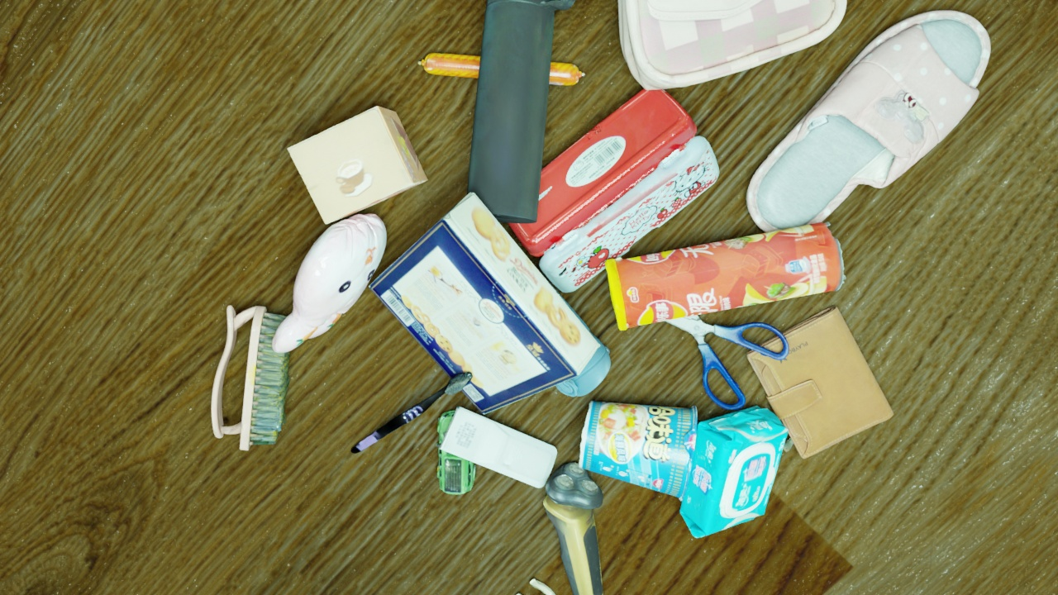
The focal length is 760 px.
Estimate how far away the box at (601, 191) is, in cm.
75.6
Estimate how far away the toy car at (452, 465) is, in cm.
81.3
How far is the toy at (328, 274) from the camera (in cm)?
74.3
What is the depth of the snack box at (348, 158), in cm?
72.8
